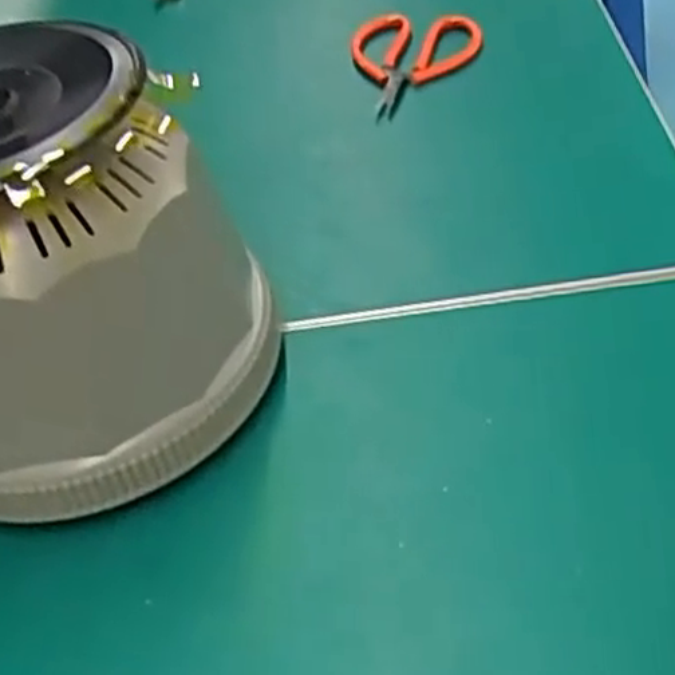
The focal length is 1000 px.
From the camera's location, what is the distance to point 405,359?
17.20 inches

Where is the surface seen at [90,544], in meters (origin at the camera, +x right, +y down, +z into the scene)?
(-0.092, 0.077, 0.393)

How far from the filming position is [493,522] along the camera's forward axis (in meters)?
0.384

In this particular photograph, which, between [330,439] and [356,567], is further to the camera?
[330,439]

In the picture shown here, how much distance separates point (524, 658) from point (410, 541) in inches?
2.42

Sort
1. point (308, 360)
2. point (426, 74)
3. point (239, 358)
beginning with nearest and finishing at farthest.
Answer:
point (239, 358), point (308, 360), point (426, 74)

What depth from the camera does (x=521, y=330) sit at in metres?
0.446

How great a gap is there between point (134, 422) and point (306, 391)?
0.099m

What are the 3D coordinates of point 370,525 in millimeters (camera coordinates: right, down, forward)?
(13, 71, 388)

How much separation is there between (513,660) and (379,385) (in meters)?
0.130

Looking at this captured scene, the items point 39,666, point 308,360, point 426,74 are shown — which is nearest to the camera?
point 39,666

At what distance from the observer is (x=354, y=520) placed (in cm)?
39.1

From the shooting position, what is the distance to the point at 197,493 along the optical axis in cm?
40.3

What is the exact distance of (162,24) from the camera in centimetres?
74.8

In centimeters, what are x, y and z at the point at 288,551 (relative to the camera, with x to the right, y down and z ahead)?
(-1.8, 7.9, 38.2)

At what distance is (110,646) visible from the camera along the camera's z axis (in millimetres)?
367

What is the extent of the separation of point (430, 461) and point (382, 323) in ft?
0.259

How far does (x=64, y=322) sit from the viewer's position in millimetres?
459

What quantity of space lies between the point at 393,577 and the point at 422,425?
0.224 ft

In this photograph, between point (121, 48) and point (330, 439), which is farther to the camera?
point (330, 439)

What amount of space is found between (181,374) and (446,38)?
29.7 centimetres

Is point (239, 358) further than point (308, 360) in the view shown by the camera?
No

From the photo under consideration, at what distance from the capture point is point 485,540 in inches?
14.87
